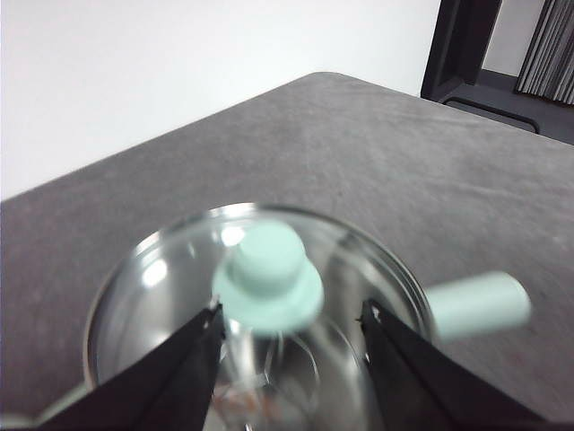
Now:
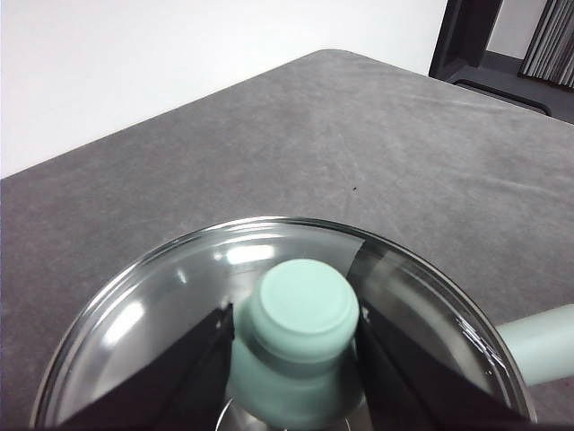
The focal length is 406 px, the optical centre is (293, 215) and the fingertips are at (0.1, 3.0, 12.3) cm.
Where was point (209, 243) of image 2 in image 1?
[211, 223]
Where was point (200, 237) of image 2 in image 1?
[204, 217]
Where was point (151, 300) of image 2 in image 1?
[169, 262]
